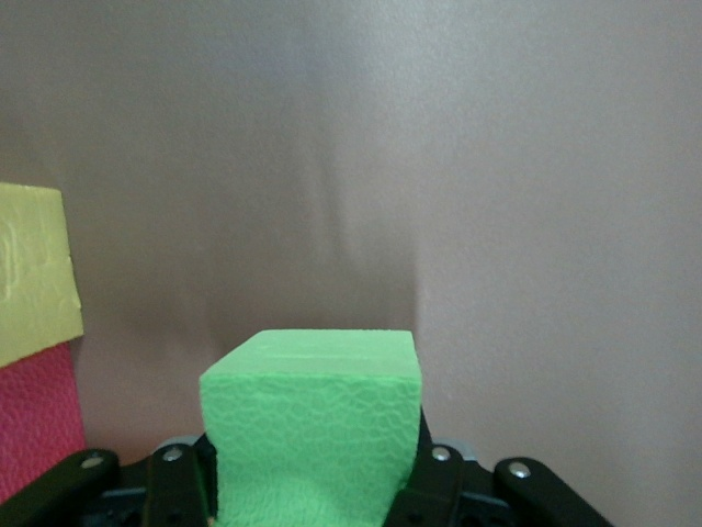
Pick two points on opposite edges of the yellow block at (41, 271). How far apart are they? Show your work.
Actual size: about 6.3 cm
Opposite edges: (41, 188), (41, 349)
Apparent size = 349 - 188 = 161 px
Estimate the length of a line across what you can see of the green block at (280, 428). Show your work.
Actual size: about 5.6 cm
Opposite edges: (205, 428), (417, 428)
Apparent size = 417 - 205 = 212 px
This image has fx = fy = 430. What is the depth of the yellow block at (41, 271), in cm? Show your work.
Distance = focal length * actual size / apparent size = 430 * 6.3 / 161 = 16.8 cm
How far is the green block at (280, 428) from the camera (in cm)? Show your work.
Distance = focal length * actual size / apparent size = 430 * 5.6 / 212 = 11.4 cm
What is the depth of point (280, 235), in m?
0.18
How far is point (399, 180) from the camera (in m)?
0.18
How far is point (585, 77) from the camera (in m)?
0.17
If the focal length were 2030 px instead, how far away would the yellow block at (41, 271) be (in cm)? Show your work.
Distance = focal length * actual size / apparent size = 2030 * 6.3 / 161 = 79.4 cm
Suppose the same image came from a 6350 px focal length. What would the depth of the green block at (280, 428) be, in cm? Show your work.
Distance = focal length * actual size / apparent size = 6350 * 5.6 / 212 = 167.7 cm
